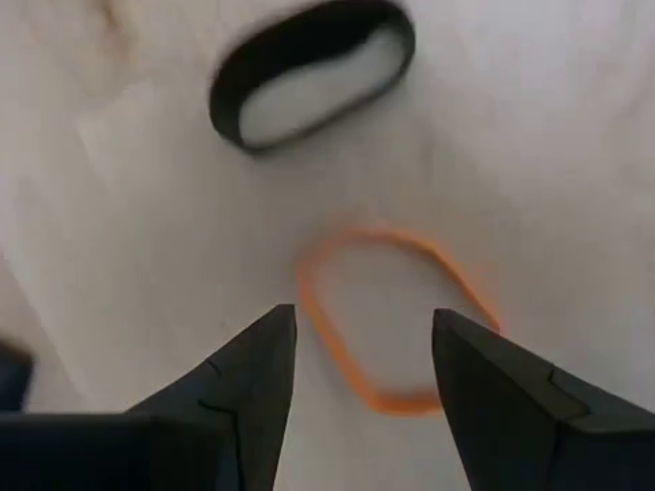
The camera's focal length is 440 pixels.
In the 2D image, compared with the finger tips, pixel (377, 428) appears lower.
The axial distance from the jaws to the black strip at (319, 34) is 0.024 m.
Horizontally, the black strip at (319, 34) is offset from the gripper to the left.
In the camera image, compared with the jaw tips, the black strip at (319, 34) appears higher.
